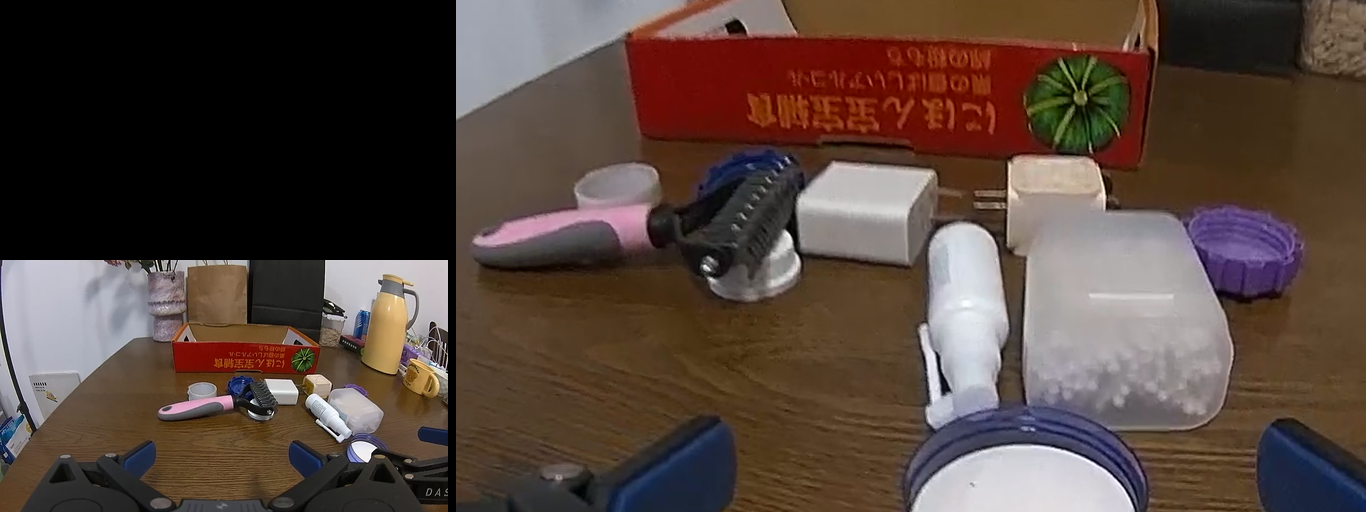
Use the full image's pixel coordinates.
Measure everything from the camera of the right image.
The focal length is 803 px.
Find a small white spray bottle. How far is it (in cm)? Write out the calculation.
Pixel: (962, 310)
Edges: (919, 327), (1008, 320)
Size in pixels = sqrt((1008 - 919)^2 + (327 - 320)^2) = 89 px
True size: about 3.1 cm
Depth = focal length * true size / size in pixels = 803 * 3.1 / 89 = 28.0 cm
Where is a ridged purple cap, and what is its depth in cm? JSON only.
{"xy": [1243, 251], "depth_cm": 32.4}
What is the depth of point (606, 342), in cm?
28.6
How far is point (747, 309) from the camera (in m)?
0.310
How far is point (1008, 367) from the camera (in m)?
0.274
